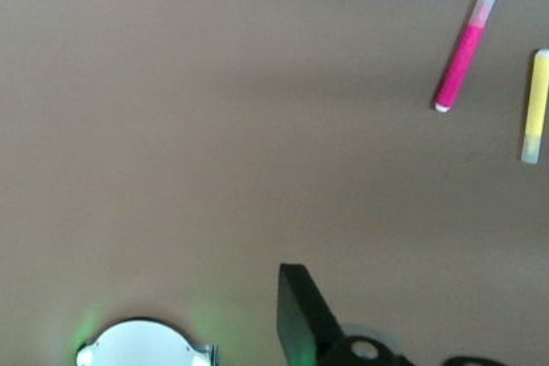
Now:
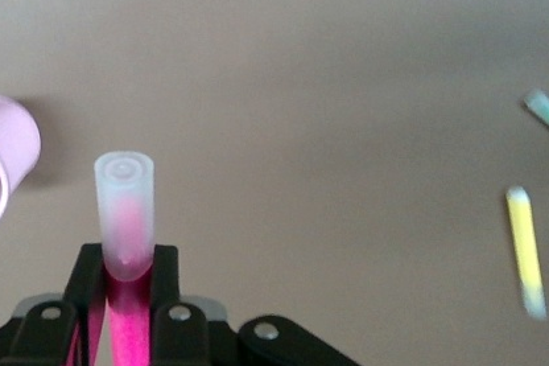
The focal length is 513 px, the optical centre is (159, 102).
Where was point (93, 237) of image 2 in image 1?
[175, 32]
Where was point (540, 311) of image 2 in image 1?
[533, 155]
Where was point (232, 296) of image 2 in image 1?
[284, 108]
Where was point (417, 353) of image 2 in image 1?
[425, 184]
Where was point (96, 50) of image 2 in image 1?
out of view
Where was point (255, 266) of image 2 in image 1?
[310, 83]
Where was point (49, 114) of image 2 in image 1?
out of view
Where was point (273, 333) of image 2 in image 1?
on the gripper
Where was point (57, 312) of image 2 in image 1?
on the gripper
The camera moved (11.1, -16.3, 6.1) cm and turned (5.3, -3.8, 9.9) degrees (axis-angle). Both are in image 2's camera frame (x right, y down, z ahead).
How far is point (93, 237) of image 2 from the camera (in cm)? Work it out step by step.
Match in image 1: (175, 32)
Lens distortion: small
Corrected for the turn = (175, 32) rotated by (-5.3, 3.8, -9.9) degrees = (201, 75)
Parallax in y = 75 − 237 = -162 px
Pixels from centre = 75 − 102 = -27 px
Depth = (focal length × move down − pixels from centre × move ahead) ÷ parallax = (513 × (-16.3) − (-27) × 6.1) ÷ (-162) = (-8361.9 − (-164.7)) ÷ (-162) = -8197.2 ÷ (-162) = 50.6 cm
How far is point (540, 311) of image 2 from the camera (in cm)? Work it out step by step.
Match in image 1: (533, 155)
Lens distortion: small
Corrected for the turn = (533, 155) rotated by (-5.3, 3.8, -9.9) degrees = (599, 135)
Parallax in y = 135 − 311 = -176 px
Pixels from centre = 135 − 102 = 33 px
Depth = (focal length × move down − pixels from centre × move ahead) ÷ parallax = (513 × (-16.3) − 33 × 6.1) ÷ (-176) = (-8361.9 − 201.3) ÷ (-176) = -8563.2 ÷ (-176) = 48.7 cm
